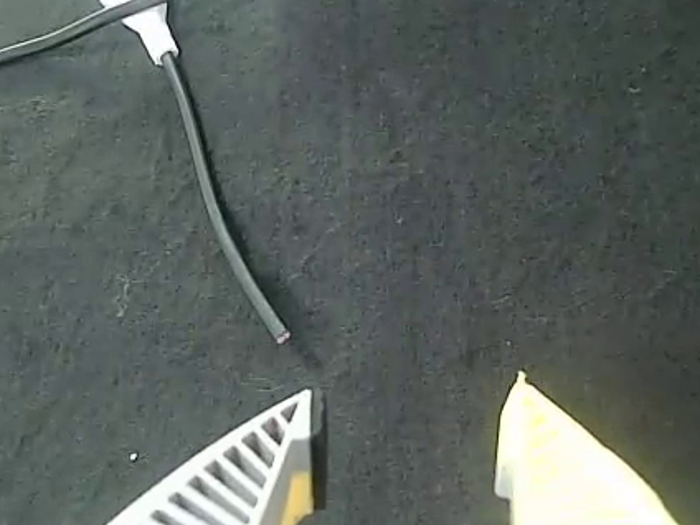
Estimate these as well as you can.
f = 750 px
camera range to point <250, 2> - 26.5 cm
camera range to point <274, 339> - 21.1 cm
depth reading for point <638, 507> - 9.7 cm
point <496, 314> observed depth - 19.4 cm
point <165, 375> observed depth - 22.2 cm
